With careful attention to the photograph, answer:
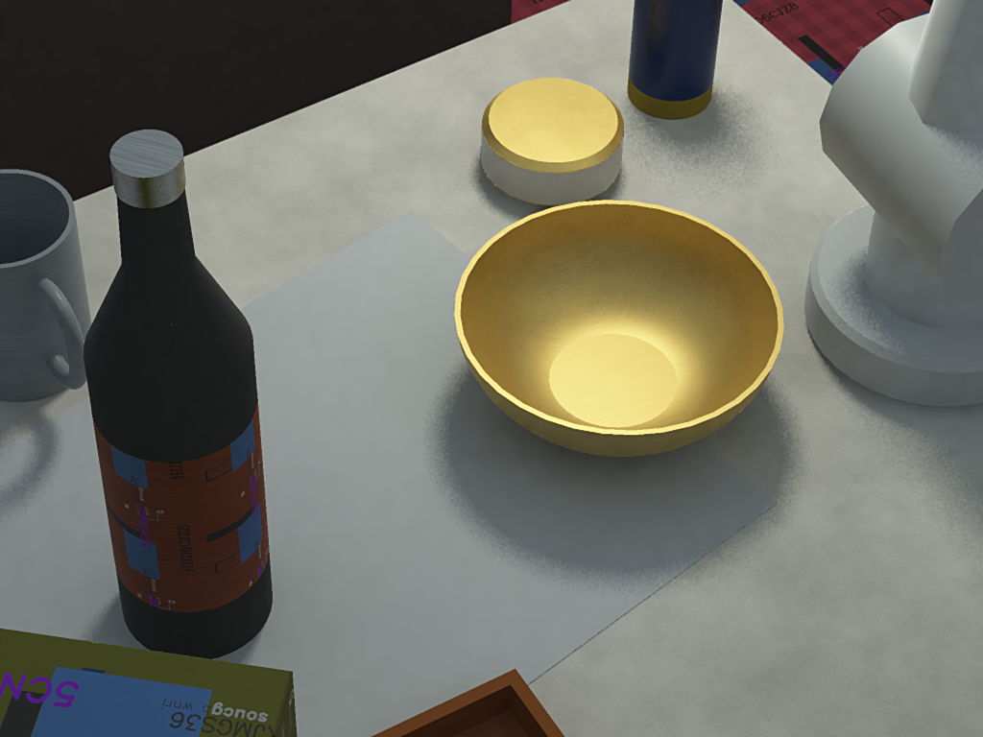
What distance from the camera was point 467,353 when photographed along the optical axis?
4.038 feet

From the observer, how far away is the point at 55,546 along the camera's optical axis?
3.968 feet

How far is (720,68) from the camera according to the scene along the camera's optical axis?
1.486m

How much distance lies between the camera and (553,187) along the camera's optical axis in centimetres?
137.8

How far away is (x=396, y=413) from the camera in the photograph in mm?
1278

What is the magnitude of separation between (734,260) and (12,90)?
1.833 ft

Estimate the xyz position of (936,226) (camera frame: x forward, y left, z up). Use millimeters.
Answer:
(1193, -226, 72)

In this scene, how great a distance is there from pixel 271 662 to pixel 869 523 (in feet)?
1.056

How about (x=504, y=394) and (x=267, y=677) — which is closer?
(x=267, y=677)

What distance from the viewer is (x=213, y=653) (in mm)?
1160

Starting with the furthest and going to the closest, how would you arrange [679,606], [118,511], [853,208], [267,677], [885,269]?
[853,208] > [885,269] > [679,606] > [118,511] > [267,677]

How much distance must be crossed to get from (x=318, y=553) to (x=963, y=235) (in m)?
0.368

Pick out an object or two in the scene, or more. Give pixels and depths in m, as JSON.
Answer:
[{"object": "bowl", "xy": [618, 326], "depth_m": 1.320}, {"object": "bottle", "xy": [177, 423], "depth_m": 1.034}]

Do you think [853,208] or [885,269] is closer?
[885,269]

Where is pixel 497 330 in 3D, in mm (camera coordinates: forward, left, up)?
(1294, -3, 21)

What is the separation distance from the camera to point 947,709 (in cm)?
115.2

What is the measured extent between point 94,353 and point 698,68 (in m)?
0.524

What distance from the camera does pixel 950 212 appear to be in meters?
1.182
